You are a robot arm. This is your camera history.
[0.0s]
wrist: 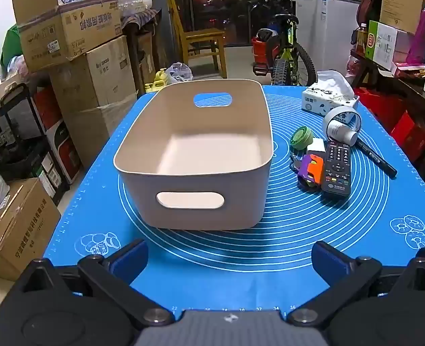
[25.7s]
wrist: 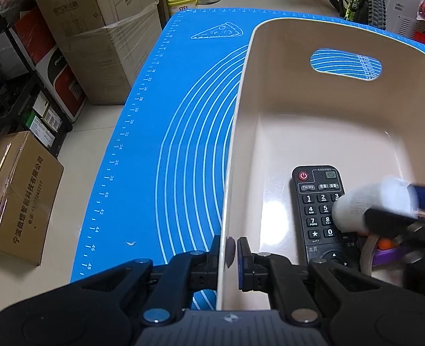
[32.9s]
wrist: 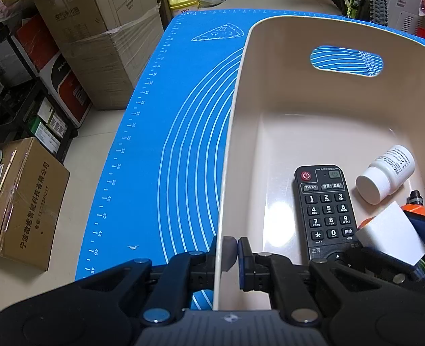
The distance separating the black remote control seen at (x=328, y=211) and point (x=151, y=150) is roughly 8 inches.
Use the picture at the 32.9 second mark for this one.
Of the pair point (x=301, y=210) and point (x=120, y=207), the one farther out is point (x=120, y=207).
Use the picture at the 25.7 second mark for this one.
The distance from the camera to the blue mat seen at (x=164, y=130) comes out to 11 inches.
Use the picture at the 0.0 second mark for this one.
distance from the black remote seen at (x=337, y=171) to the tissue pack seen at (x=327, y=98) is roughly 10 inches
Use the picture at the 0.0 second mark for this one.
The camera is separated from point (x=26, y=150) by 37 inches.
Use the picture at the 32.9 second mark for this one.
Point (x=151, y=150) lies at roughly 11 inches from the camera.
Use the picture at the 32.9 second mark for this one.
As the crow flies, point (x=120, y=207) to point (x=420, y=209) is 11 inches.
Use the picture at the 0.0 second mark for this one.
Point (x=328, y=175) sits 15 inches from the camera.
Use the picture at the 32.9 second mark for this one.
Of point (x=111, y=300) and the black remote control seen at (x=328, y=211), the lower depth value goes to point (x=111, y=300).
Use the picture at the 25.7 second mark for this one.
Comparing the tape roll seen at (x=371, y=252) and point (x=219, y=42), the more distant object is point (x=219, y=42).
